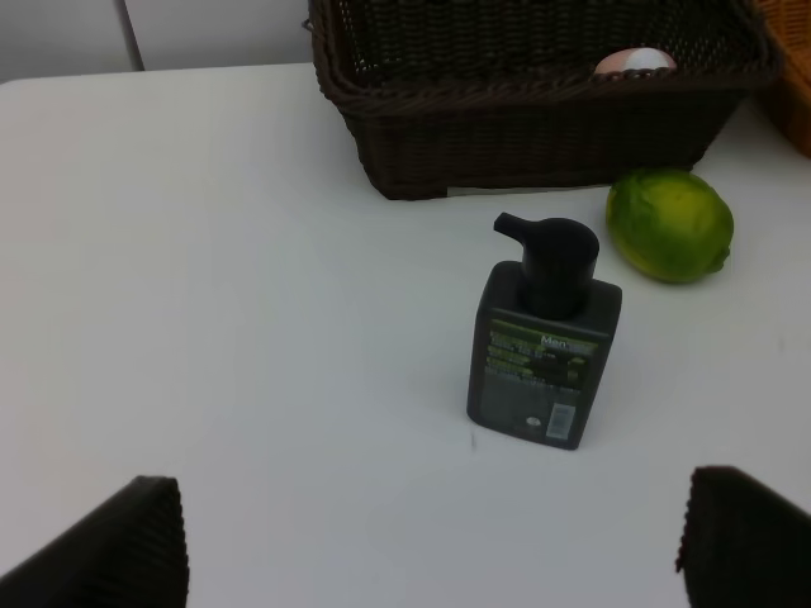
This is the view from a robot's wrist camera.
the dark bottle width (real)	6.1 cm
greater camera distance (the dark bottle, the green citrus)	the green citrus
